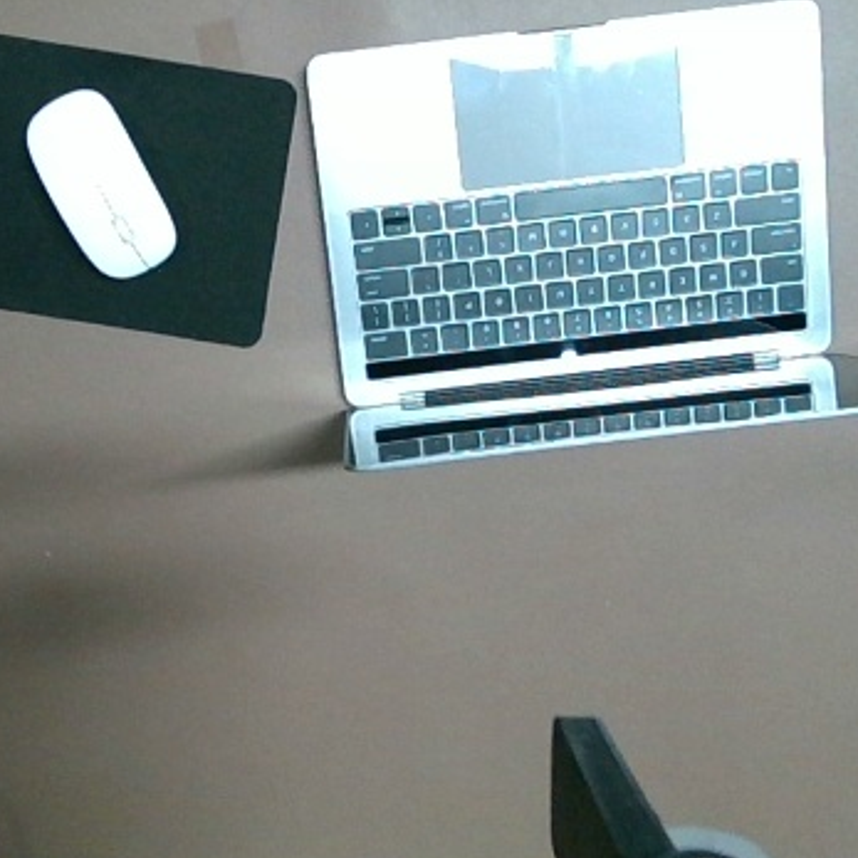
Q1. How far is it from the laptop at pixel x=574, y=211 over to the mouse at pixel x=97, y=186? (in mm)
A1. Somewhere around 282 millimeters.

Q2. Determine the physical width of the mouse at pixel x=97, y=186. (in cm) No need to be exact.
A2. Probably around 6 centimeters.

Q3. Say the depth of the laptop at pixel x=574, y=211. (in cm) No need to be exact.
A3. Roughly 57 centimeters.

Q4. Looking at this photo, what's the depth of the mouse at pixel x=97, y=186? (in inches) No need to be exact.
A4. The mouse at pixel x=97, y=186 sits about 22 inches away.

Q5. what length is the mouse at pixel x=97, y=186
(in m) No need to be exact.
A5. It comes to about 0.11 meters.

